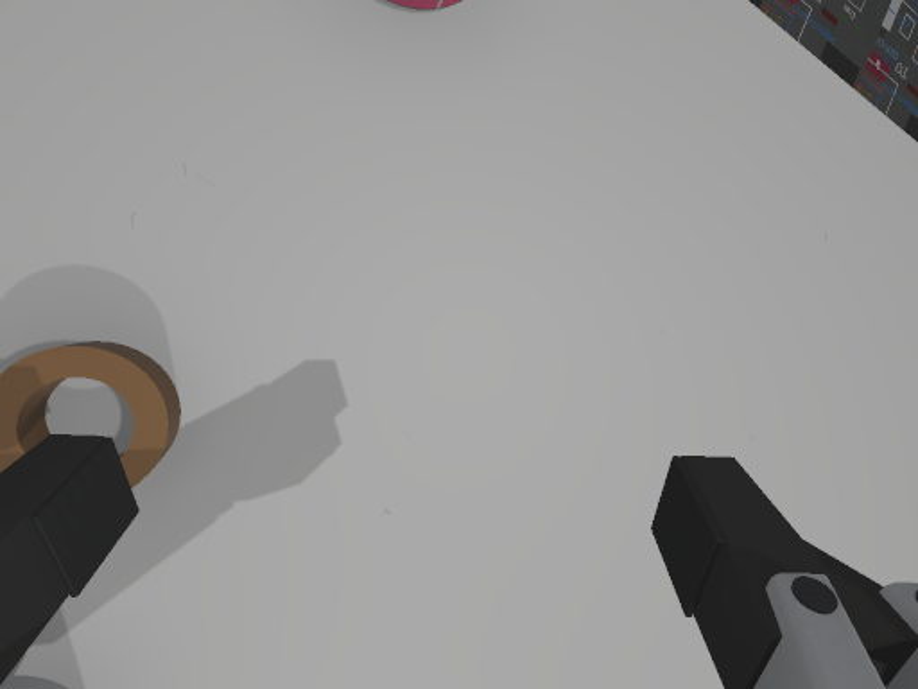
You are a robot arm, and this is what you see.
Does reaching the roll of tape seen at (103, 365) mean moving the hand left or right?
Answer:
Left.
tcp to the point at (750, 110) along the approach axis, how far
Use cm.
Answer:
21.4 cm.
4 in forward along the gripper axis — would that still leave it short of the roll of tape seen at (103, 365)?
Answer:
Nope.
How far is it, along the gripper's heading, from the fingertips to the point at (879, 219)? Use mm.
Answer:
220 mm.
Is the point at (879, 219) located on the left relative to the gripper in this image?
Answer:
Nope.
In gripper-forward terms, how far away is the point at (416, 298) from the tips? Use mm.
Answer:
129 mm.
